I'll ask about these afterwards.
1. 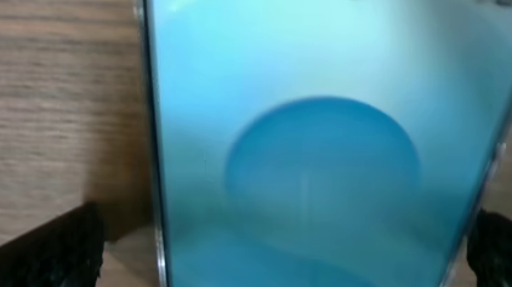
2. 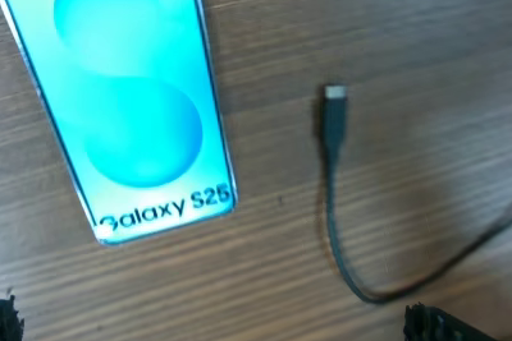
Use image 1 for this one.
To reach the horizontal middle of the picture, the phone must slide left.
